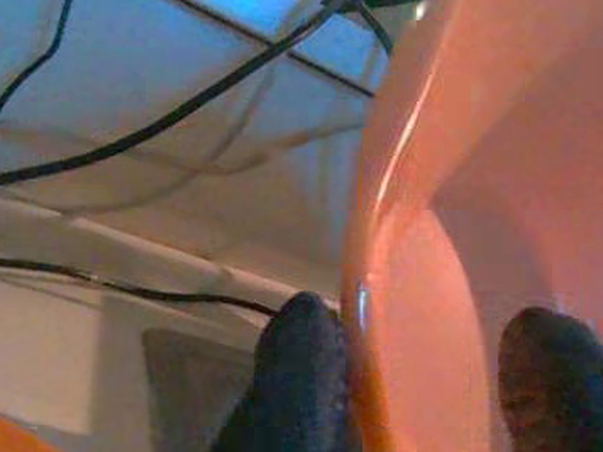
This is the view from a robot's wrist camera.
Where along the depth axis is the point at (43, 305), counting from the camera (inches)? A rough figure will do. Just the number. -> 17
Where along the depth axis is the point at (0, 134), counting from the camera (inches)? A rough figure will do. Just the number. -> 18
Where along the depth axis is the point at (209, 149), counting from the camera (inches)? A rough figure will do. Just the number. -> 20
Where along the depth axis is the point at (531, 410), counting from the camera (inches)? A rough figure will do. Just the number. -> 3
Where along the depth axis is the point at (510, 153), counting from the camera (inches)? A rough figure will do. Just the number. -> 7
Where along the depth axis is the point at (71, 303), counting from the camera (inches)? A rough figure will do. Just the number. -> 18
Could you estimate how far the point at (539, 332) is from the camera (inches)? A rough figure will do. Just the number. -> 3
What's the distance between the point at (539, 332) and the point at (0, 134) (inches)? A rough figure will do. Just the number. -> 17
